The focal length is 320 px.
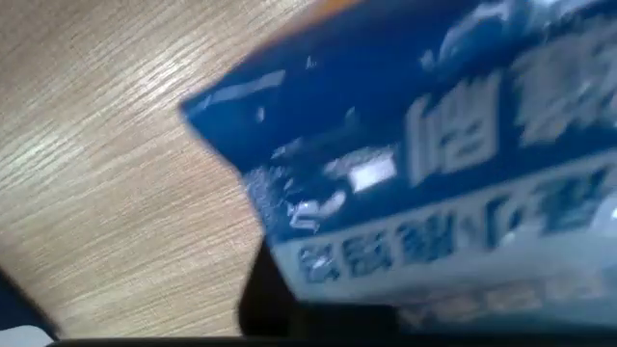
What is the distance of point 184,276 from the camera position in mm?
217

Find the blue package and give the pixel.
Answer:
(386, 144)

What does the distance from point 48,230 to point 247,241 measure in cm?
14.3

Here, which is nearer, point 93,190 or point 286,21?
point 286,21

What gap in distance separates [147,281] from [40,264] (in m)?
0.082

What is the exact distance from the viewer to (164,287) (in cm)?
22.2

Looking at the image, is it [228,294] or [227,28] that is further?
[228,294]

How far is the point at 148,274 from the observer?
22.0cm

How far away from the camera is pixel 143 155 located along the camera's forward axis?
0.625ft

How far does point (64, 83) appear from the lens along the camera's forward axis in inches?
7.16

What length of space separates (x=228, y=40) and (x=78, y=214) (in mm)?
156

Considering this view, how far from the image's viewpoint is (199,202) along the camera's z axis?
7.73 inches

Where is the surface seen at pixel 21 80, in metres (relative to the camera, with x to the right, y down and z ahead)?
(-0.167, -0.054, 0.185)

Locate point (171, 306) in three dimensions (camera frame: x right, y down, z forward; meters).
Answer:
(-0.098, 0.097, 0.227)

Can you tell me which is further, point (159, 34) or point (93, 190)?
point (93, 190)

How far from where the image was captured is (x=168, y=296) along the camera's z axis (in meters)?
0.224

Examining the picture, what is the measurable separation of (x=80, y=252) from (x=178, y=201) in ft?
0.297

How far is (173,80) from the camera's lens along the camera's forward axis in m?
0.173
